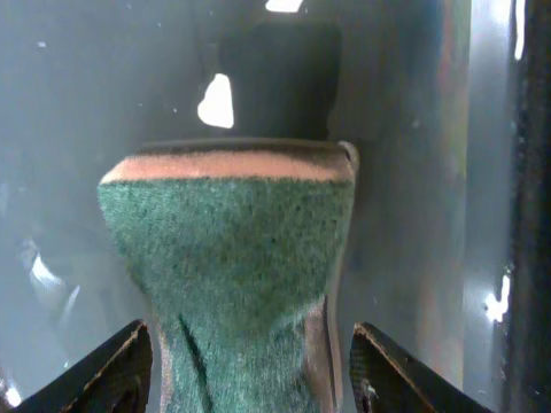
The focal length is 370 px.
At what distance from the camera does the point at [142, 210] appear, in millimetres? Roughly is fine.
75 mm
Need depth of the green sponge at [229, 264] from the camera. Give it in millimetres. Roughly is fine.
79 mm
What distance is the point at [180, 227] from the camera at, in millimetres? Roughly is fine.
76 mm
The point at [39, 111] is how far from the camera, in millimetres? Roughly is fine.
94 mm
